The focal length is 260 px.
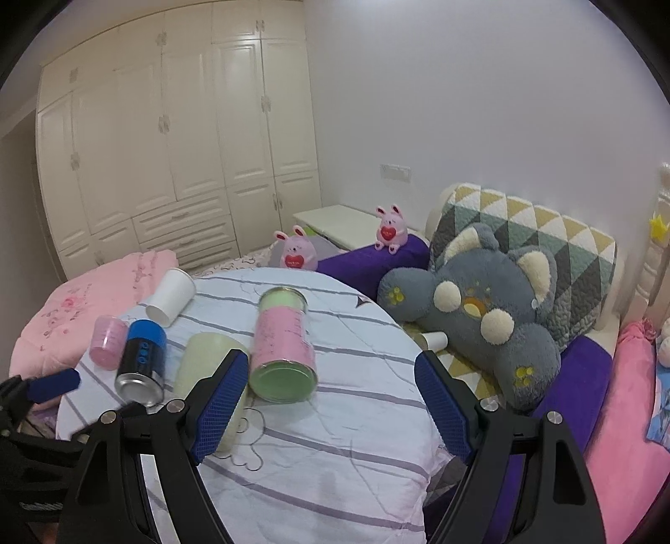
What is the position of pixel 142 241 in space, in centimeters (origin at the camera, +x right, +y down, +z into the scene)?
(-143.7, -34.6, 157.6)

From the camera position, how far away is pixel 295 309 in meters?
0.298

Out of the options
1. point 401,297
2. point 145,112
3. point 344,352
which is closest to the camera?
point 344,352

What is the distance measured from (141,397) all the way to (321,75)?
7.007ft

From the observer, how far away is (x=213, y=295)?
0.446m

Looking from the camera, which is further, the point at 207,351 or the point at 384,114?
the point at 384,114

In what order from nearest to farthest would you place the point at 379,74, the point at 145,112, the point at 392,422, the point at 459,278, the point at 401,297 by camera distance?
the point at 392,422 → the point at 459,278 → the point at 401,297 → the point at 379,74 → the point at 145,112

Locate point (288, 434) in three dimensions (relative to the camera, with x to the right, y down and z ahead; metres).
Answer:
(-0.040, 0.141, 0.215)

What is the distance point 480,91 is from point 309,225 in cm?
121.6

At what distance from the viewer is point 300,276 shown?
0.481 meters

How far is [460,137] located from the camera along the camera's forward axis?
848mm

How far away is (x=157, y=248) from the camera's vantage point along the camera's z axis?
1.659 metres

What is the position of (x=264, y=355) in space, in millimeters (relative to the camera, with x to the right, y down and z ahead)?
(-61, 64, 231)

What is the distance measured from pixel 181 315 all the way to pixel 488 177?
1.090 m

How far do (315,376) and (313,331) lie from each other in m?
0.111

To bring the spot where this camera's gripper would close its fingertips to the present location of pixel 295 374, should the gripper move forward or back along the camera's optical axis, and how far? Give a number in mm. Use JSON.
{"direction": "forward", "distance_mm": 100}

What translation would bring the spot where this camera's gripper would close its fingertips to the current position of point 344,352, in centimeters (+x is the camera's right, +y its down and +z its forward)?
(1.6, 4.3, 17.8)

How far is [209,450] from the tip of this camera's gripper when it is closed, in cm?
7.7

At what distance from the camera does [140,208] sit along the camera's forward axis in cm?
147.1

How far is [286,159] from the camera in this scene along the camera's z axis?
1881 mm

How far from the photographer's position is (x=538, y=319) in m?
0.505

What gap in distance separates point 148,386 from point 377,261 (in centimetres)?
74.3

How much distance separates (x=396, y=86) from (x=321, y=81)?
83.0cm

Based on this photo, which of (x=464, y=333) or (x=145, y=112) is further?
(x=145, y=112)

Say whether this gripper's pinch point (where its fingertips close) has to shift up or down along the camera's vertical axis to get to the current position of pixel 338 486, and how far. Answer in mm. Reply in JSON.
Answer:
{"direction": "down", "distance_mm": 128}

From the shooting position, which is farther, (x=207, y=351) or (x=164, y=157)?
(x=164, y=157)

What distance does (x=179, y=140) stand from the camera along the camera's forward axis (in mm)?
1409
